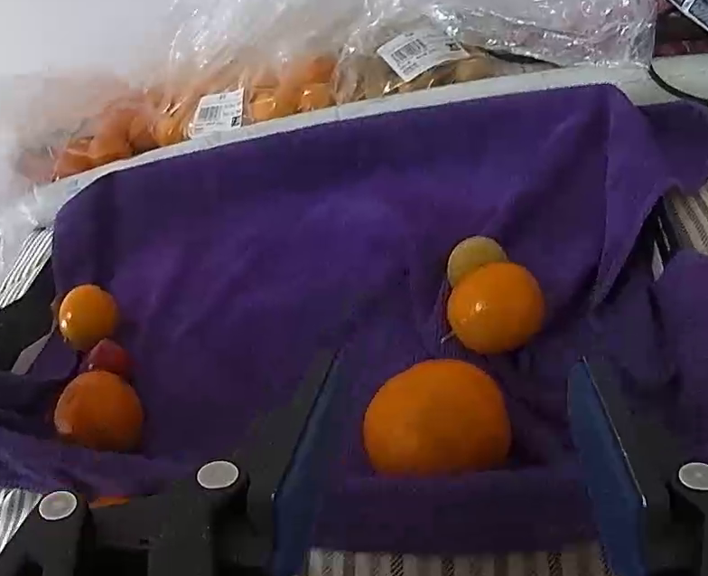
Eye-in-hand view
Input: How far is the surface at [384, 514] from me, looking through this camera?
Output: Depth: 0.143 meters.
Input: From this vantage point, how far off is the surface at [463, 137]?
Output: 0.272 meters or so.
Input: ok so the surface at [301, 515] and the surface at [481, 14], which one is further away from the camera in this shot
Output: I'd go with the surface at [481, 14].
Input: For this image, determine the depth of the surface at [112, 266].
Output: Its depth is about 0.321 meters.
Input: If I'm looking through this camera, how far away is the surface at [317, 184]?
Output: Around 0.304 meters.
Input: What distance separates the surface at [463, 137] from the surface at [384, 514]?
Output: That's roughly 0.195 meters.
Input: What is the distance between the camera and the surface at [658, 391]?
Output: It's 0.152 meters away.
